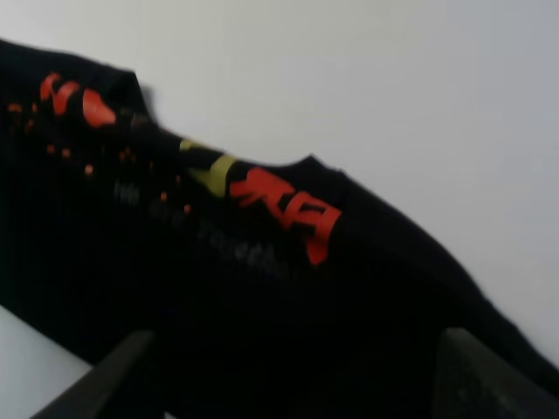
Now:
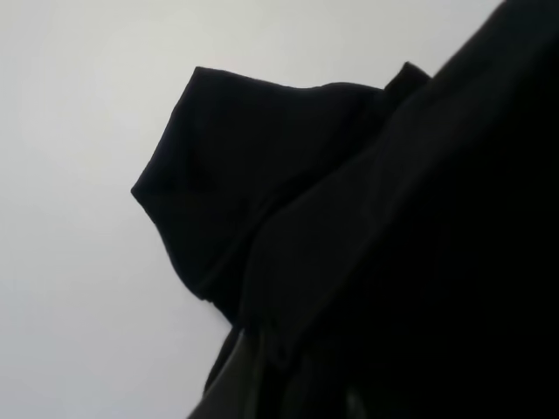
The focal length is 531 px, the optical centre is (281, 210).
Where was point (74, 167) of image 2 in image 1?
out of view
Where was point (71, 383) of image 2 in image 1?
out of view
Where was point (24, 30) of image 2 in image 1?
out of view
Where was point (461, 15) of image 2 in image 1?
[77, 12]
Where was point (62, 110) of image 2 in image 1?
out of view
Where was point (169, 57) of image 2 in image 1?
out of view
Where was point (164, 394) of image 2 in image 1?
out of view
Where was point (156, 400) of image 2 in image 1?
out of view
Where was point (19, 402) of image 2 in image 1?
out of view
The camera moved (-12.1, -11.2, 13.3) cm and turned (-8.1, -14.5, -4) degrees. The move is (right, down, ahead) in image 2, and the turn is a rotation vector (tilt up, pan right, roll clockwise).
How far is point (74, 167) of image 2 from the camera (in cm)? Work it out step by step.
Same point in image 1: out of view, so can't triangulate
Depth ≈ 32.0 cm
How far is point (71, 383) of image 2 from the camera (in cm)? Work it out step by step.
Same point in image 1: out of view, so can't triangulate
Depth ≈ 29.7 cm
